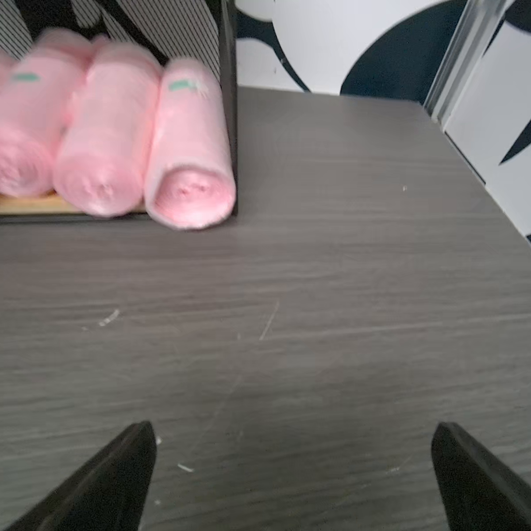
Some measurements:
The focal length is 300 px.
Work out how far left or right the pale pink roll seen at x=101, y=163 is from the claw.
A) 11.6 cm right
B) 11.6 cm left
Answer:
B) 11.6 cm left
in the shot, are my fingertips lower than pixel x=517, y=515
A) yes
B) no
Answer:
B) no
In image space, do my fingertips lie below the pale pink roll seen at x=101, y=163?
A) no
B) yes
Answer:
B) yes
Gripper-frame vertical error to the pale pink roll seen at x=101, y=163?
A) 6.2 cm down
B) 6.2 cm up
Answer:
B) 6.2 cm up
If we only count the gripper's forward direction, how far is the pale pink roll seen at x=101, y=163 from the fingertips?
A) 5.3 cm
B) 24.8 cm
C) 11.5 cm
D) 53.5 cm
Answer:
C) 11.5 cm
